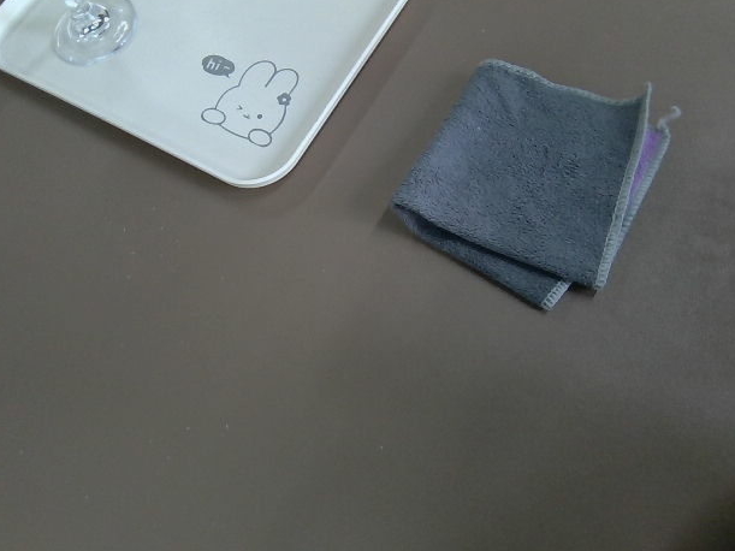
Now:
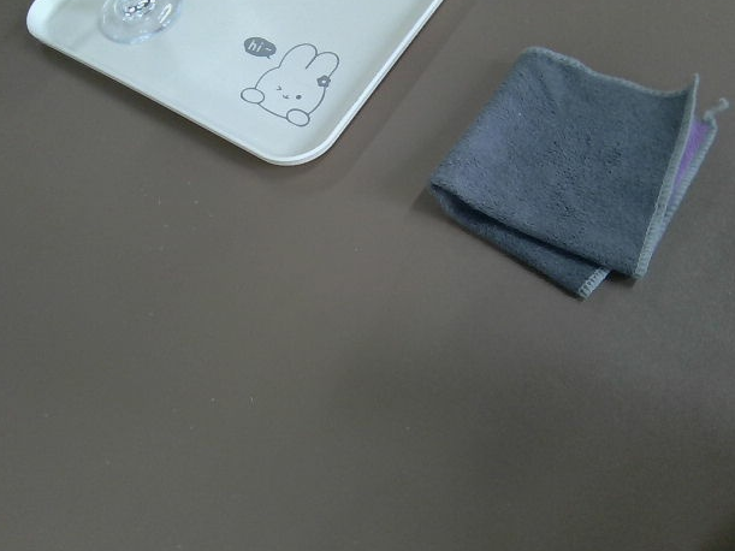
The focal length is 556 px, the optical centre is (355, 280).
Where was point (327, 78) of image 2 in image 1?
[288, 96]
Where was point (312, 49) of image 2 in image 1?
[271, 67]
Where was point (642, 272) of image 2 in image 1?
[602, 283]
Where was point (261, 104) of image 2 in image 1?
[222, 124]
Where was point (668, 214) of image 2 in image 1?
[625, 224]
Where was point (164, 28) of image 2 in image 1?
[120, 48]
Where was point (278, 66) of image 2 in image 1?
[237, 85]
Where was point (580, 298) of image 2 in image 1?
[543, 311]
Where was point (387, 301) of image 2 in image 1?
[357, 321]
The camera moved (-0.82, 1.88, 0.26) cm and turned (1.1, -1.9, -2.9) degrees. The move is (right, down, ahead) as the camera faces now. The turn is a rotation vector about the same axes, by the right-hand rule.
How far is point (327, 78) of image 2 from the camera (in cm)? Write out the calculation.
Same point in image 1: (288, 96)
Lens distortion: small
Corrected for the turn = (288, 96) rotated by (-1.1, 1.9, 2.9) degrees = (316, 106)
Parallax in y = 106 - 78 = 28 px
Pixels from centre = 106 - 280 = -174 px
Depth = (focal length * move down - pixels from centre * move ahead) / parallax = (556 * 1.88 - (-174) * 0.26) / 28 = (1045.28 - (-45.24)) / 28 = 1090.52 / 28 = 38.9 cm
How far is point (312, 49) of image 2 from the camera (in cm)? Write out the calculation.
Same point in image 1: (271, 67)
Lens distortion: small
Corrected for the turn = (271, 67) rotated by (-1.1, 1.9, 2.9) degrees = (301, 77)
Parallax in y = 77 - 49 = 28 px
Pixels from centre = 77 - 280 = -203 px
Depth = (focal length * move down - pixels from centre * move ahead) / parallax = (556 * 1.88 - (-203) * 0.26) / 28 = (1045.28 - (-52.78)) / 28 = 1098.06 / 28 = 39.2 cm
